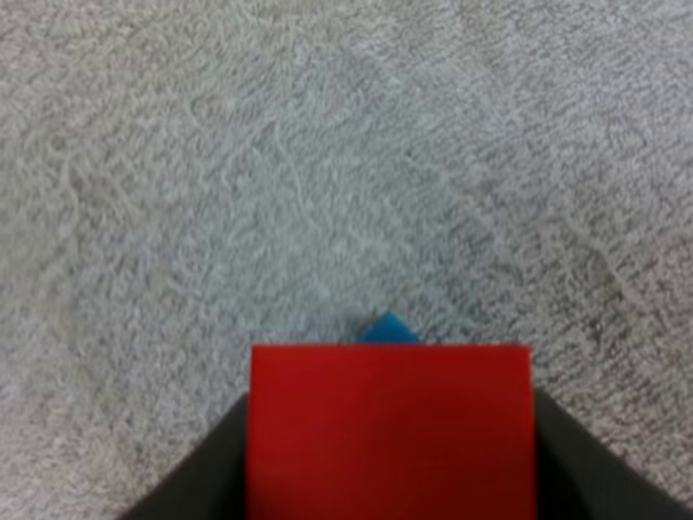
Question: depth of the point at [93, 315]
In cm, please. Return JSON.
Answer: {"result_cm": 16.8}

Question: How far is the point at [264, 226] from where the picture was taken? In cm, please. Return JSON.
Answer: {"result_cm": 17.3}

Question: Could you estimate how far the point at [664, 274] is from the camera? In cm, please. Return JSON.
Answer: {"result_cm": 16.8}

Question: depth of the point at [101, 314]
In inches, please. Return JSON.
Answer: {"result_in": 6.6}

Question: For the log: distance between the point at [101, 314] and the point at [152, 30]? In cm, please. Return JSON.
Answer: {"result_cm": 7.8}

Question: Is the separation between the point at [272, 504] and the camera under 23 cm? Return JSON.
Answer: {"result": true}

